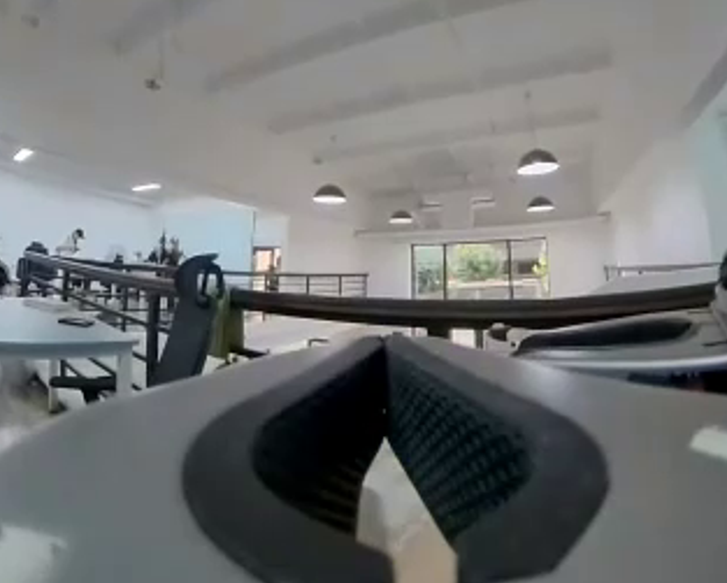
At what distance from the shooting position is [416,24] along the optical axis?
2.874 meters

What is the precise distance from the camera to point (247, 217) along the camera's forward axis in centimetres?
598.0

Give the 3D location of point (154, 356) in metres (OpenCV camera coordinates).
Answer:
(-1.004, 0.365, 1.663)

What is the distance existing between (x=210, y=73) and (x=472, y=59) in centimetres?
346.4

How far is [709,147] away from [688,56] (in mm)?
1185

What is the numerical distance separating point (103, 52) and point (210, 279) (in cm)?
425.5

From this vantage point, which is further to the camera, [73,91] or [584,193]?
[584,193]

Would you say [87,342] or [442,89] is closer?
[87,342]

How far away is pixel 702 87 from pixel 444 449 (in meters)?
3.084

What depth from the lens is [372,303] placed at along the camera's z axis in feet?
3.571

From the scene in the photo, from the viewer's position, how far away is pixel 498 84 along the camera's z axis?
150.20 inches

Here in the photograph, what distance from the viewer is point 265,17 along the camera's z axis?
110.17 inches

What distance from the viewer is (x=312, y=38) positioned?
319.1cm

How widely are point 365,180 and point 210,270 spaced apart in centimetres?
596.6

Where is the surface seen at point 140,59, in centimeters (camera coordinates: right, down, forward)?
(-286.1, -262.5, 327.3)

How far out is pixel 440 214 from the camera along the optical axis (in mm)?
6560

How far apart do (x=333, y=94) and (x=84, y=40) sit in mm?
3351

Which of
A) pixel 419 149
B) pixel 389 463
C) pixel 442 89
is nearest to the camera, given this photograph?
pixel 389 463

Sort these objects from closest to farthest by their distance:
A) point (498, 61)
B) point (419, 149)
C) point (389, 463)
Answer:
point (389, 463)
point (498, 61)
point (419, 149)

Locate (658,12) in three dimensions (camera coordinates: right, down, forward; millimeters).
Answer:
(2466, -2048, 1672)

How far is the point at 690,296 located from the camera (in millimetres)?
688

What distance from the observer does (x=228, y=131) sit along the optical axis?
15.935ft

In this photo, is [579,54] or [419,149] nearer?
[579,54]
